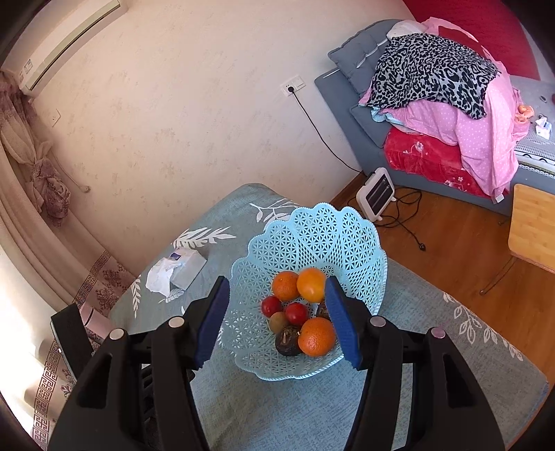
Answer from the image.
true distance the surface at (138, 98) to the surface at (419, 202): 176.8 cm
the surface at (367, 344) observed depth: 6.5 cm
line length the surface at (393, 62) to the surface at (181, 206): 159.0 cm
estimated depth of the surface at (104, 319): 42.7 cm
